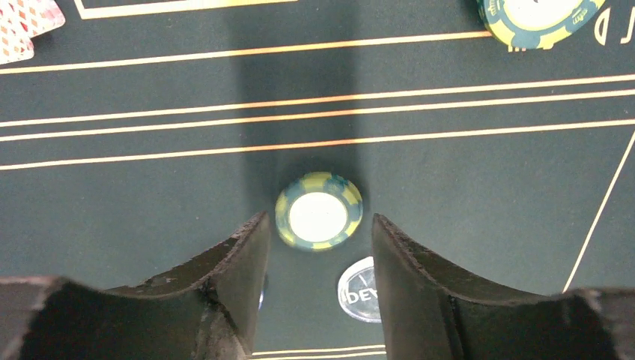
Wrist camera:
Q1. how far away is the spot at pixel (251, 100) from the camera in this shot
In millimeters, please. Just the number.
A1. 132

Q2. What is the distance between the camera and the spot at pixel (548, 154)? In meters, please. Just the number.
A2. 0.147

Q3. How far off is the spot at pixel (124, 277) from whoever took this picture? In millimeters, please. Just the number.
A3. 181

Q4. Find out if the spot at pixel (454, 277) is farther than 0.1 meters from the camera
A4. no

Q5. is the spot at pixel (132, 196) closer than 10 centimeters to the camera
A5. no

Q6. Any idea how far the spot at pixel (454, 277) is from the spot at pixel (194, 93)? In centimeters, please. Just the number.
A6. 11.5

